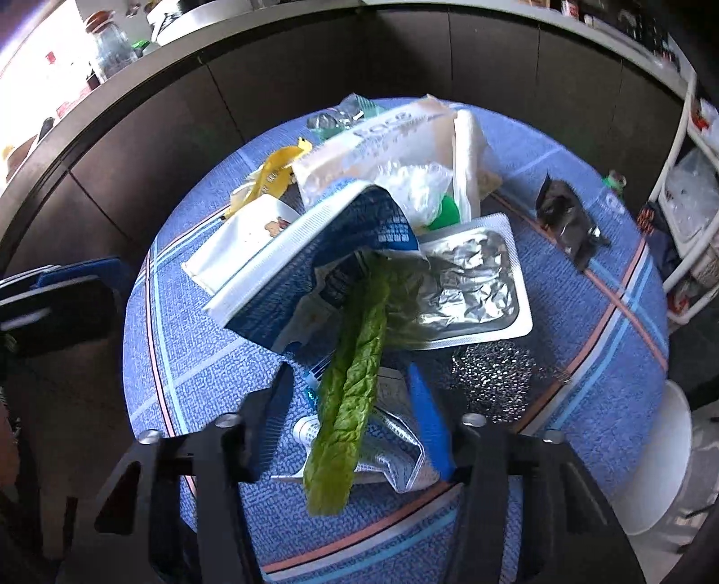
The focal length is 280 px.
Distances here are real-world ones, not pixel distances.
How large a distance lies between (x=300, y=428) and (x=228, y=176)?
12.55 inches

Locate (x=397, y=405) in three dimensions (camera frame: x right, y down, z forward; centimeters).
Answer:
(2.0, 4.5, 11.4)

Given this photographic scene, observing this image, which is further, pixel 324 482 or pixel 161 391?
pixel 161 391

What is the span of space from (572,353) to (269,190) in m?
0.279

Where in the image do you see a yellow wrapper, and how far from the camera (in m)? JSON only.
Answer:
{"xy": [274, 173], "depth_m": 0.237}

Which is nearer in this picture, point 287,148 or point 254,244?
point 254,244

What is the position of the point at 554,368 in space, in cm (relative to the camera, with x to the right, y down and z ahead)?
(12.6, 4.1, 13.4)

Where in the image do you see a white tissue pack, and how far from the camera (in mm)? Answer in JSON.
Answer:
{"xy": [387, 144], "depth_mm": 168}

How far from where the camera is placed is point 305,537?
0.376 feet

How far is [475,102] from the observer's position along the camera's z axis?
730 mm

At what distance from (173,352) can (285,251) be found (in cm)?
15.6

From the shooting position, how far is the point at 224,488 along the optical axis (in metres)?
0.048

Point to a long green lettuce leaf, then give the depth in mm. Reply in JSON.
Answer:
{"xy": [355, 387], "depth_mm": 112}

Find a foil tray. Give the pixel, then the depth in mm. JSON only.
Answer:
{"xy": [472, 288], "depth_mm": 136}

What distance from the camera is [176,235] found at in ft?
0.880

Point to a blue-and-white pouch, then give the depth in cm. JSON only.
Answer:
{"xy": [315, 252], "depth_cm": 11.8}

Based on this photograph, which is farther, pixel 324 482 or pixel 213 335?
pixel 213 335

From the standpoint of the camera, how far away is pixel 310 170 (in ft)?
0.567

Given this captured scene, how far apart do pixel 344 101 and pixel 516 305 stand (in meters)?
0.288

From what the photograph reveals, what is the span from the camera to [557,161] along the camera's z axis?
0.725ft

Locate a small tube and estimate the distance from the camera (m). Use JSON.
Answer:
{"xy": [308, 430], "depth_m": 0.125}

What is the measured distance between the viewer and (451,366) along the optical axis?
0.131 metres

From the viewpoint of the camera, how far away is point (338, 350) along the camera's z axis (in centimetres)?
13.2
